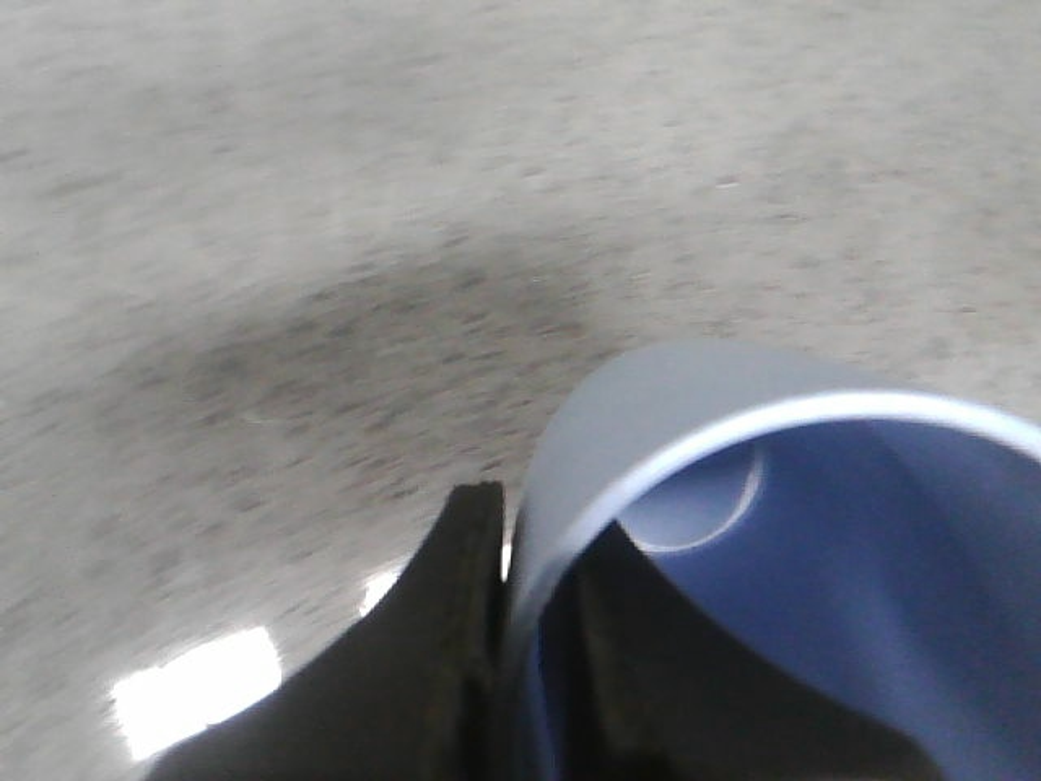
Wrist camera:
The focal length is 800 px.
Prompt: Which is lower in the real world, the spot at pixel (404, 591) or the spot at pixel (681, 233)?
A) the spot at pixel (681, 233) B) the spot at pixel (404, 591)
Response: A) the spot at pixel (681, 233)

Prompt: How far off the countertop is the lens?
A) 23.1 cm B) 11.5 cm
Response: A) 23.1 cm

